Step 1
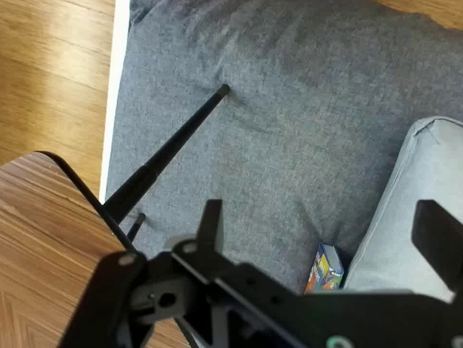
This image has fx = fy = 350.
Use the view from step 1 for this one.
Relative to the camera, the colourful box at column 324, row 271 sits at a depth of 30.7 in.
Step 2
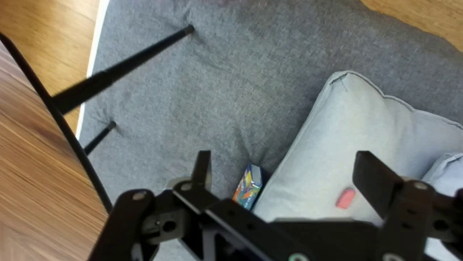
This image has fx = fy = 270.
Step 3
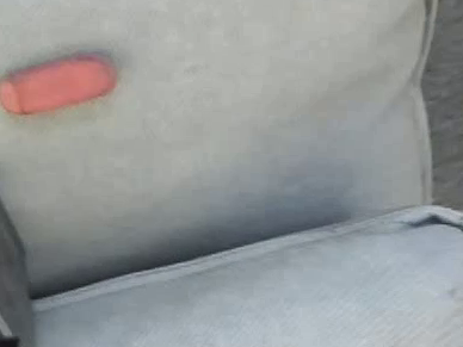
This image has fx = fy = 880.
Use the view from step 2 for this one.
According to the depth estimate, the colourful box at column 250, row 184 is 28.7 in from the camera.
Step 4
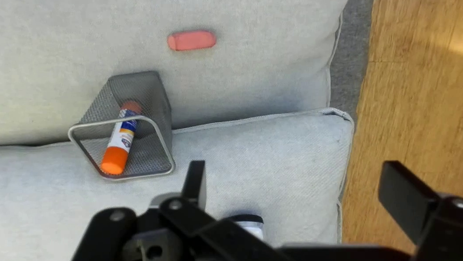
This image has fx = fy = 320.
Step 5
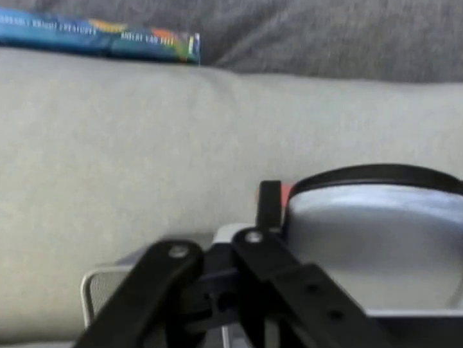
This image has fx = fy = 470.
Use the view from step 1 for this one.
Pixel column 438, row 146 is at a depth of 21.7 in.
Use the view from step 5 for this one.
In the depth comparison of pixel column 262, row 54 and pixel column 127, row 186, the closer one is pixel column 127, row 186.
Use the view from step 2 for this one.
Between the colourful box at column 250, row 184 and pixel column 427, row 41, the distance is 24.0 in.
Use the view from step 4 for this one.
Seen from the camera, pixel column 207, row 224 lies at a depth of 3.8 in.
